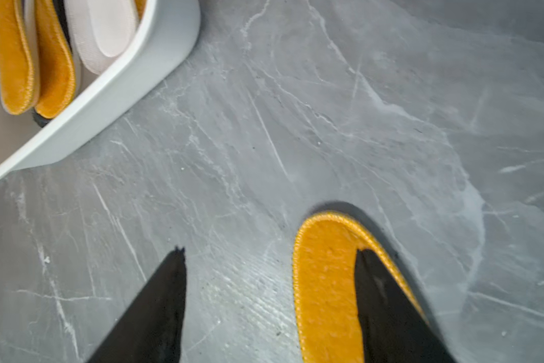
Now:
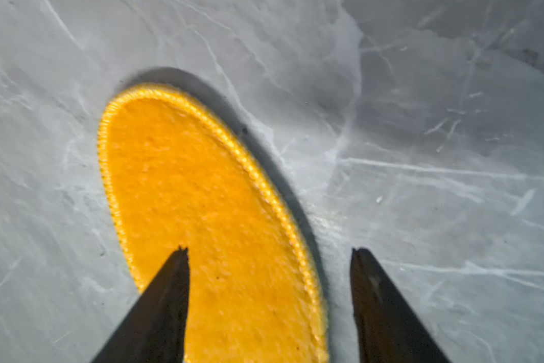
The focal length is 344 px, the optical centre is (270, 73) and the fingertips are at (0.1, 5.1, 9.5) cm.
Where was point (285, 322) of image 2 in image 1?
out of view
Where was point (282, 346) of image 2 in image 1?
out of view
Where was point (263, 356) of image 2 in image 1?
out of view
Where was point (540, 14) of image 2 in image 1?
out of view
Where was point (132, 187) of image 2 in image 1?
[313, 282]
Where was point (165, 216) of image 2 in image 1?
[334, 309]
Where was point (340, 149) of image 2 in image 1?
[469, 284]
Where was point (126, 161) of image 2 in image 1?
[312, 262]
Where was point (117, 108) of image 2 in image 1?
[311, 223]
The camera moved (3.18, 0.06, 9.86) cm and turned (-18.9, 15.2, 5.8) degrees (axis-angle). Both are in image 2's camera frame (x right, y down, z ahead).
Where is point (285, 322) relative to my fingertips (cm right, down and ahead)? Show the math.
Match in image 1: out of view, so can't triangulate
Depth ~ 14.3 cm
Right of the camera ~ 0.6 cm
Down from the camera ~ 9.7 cm
From the fingertips = (right, down, depth) - fingertips = (0.6, 9.7, 14.3) - (0.1, 5.1, 9.5) = (0.5, 4.6, 4.8) cm
Between the fingers? no
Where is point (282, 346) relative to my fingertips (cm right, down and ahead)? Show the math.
Match in image 1: out of view, so can't triangulate
Depth ~ 14.5 cm
Right of the camera ~ 0.5 cm
Down from the camera ~ 10.7 cm
From the fingertips = (right, down, depth) - fingertips = (0.5, 10.7, 14.5) - (0.1, 5.1, 9.5) = (0.4, 5.6, 5.0) cm
Between the fingers? no
